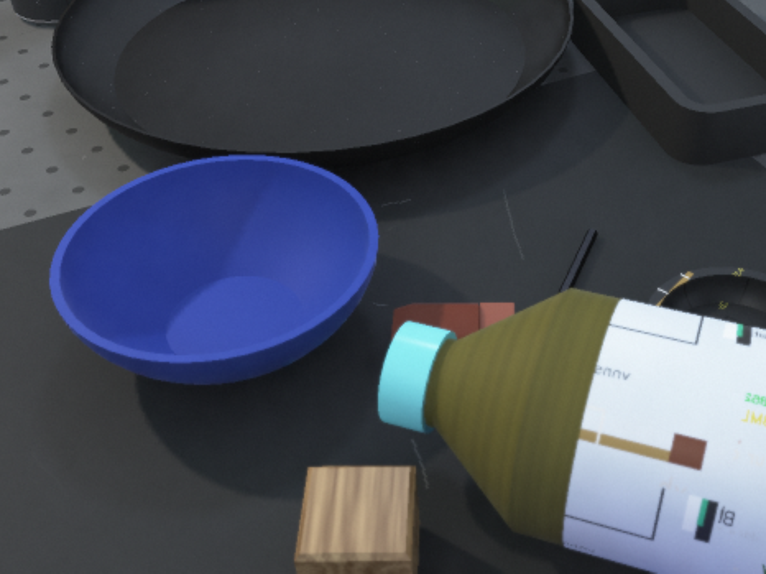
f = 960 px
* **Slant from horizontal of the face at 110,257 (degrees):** 55 degrees
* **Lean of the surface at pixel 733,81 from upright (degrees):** 90 degrees
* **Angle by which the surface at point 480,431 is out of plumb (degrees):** 22 degrees
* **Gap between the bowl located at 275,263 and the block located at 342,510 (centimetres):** 4 cm
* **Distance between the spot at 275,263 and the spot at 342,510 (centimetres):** 13 cm
